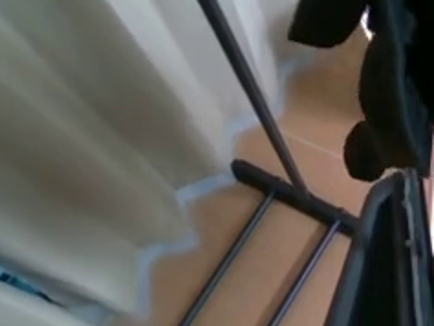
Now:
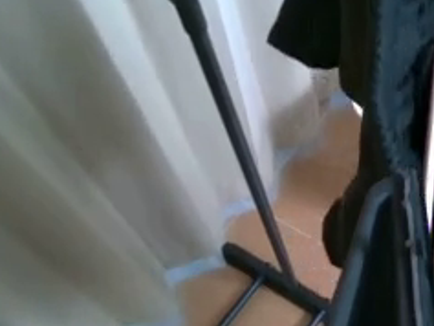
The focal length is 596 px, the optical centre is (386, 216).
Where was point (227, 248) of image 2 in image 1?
[236, 164]
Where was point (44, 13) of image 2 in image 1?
out of view
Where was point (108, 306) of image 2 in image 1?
[125, 231]
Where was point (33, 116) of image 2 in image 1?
[17, 41]
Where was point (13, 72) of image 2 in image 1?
out of view
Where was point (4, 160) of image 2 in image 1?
out of view
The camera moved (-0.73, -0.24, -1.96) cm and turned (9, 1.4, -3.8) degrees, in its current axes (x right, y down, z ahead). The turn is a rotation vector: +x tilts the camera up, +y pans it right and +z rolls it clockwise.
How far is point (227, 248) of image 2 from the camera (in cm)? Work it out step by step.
In image 1: (236, 164)
Lens distortion: small
With the camera's turn undone = (236, 164) rotated by (-9, -1.4, 3.8) degrees = (222, 247)
Shift in x = 222 − 227 = -5 px, too small to triangulate
Depth by eye ≈ 134.0 cm
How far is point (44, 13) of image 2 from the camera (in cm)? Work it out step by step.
In image 1: out of view, so can't triangulate
Depth by eye ≈ 72.7 cm
